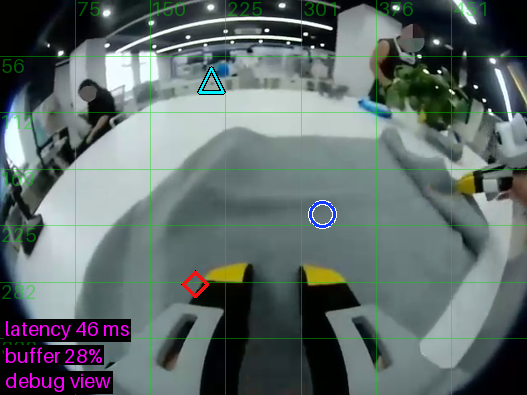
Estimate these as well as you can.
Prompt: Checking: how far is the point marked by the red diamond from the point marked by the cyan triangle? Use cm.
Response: It comes to 257.1 cm.

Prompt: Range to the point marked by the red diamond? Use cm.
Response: Somewhere near 11.8 cm.

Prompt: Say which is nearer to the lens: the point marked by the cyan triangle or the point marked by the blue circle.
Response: The point marked by the blue circle is the nearer one.

